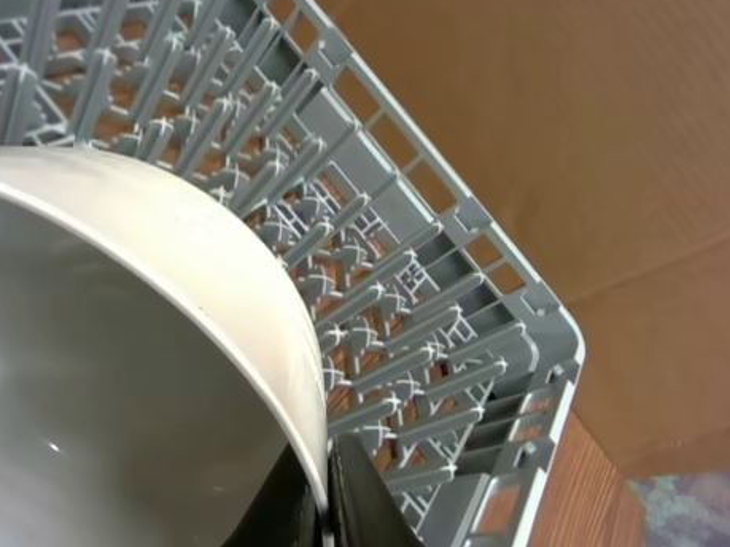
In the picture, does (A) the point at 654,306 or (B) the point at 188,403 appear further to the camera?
(A) the point at 654,306

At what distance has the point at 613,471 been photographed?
0.574 m

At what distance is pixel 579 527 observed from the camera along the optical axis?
0.504 metres

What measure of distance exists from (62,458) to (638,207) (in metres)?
0.443

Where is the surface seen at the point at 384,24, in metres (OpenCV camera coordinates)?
(0.017, -0.229, 0.476)

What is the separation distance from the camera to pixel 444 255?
1.505 ft

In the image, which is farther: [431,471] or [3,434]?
[431,471]

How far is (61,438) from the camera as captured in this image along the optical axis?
0.441 ft

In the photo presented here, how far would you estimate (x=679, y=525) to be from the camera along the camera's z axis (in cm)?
57.1

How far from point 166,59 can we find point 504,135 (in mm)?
290

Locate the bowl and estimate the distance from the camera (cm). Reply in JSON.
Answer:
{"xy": [58, 353], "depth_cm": 12.9}

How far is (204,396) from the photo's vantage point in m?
0.127

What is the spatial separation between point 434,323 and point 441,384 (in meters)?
0.048

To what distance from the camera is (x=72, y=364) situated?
131 mm

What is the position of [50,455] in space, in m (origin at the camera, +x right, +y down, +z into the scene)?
(-0.086, 0.050, 0.133)

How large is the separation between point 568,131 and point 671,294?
0.164 metres

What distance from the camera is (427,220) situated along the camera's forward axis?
455 mm

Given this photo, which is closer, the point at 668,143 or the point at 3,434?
the point at 3,434
